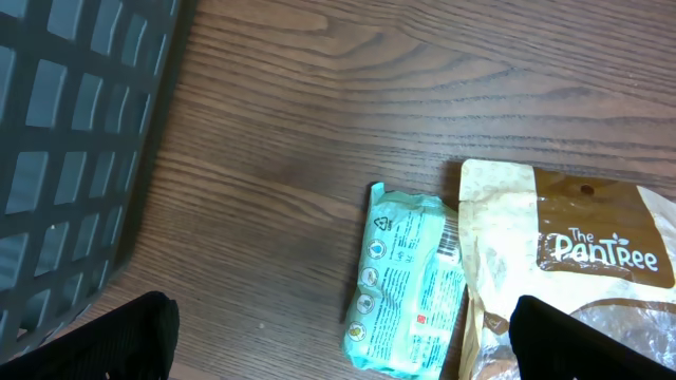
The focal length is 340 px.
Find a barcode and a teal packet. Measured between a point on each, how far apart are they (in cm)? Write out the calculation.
Barcode: pixel (447, 249), depth: about 22.7 cm
Teal packet: pixel (405, 306), depth: about 22.6 cm
Offset in the image plane: about 4.7 cm
Depth offset = 22.7 - 22.6 = 0.1 cm
Straight-line distance = sqrt(offset in the image plane^2 + depth offset^2) = sqrt(4.7^2 + 0.1^2) = 4.7 cm
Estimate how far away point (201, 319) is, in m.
0.27
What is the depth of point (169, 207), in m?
0.26
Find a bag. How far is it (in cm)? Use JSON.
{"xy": [568, 236], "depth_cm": 19.2}
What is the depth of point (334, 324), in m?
0.26
